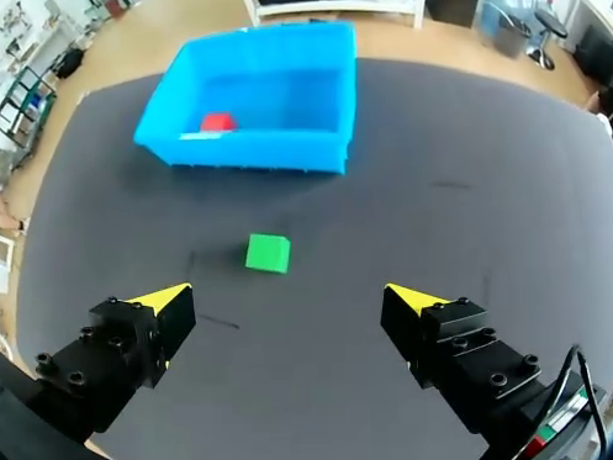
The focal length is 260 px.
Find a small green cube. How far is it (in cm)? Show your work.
Location: (268, 250)
Edge pixels: (266, 270), (270, 235)
Span in the image = sqrt((270 - 266)^2 + (270 - 235)^2) = 35 px
Real span ≈ 2.9 cm
Depth = focal length * real span / span in the image = 260 * 2.9 / 35 = 21.5 cm
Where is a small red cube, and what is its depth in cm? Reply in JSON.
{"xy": [216, 121], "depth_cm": 27.4}
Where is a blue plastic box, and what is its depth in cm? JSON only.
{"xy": [281, 78], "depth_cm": 32.2}
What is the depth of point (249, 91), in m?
0.322
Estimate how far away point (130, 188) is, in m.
0.307
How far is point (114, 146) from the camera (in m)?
0.345
